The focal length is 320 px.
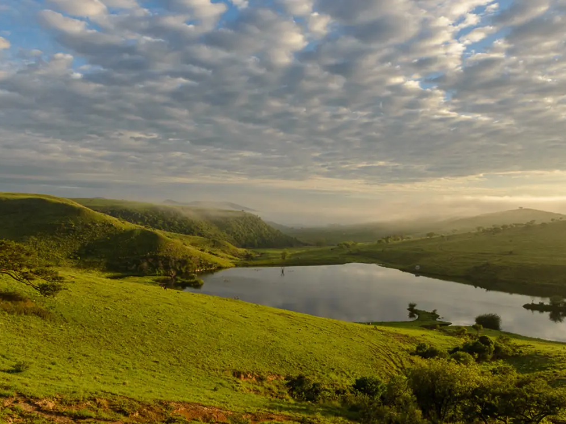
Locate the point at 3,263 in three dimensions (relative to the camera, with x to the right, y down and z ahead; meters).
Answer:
(-35.82, 6.62, 40.28)

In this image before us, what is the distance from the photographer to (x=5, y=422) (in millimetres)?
16959

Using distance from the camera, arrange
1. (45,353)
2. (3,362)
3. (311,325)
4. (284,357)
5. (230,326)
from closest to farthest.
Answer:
(3,362) → (45,353) → (284,357) → (230,326) → (311,325)

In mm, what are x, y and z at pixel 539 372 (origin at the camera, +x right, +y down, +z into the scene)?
(38416, 24150, 48264)

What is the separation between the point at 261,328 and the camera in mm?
55448

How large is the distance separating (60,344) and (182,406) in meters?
18.6

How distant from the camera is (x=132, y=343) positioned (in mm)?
39388

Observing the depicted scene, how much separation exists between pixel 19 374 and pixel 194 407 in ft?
46.0

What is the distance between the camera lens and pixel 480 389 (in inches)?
1036

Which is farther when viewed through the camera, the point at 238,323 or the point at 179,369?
the point at 238,323

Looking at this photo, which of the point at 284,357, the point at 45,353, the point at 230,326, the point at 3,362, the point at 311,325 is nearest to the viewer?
the point at 3,362

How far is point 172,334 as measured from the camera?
4502 cm

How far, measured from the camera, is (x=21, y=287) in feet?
148

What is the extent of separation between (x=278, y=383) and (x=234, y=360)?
6643 millimetres

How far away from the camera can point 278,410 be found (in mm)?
29103

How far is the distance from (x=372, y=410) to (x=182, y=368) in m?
20.9

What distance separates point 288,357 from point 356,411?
46.5 ft

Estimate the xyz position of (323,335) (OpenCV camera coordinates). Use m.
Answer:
(7.27, 22.56, 58.02)

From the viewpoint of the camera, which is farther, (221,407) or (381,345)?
(381,345)

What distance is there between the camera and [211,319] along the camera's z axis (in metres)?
54.4

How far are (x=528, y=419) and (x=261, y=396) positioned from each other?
23.3 metres

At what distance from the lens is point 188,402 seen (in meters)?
26.2

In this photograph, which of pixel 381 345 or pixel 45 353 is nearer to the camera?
pixel 45 353
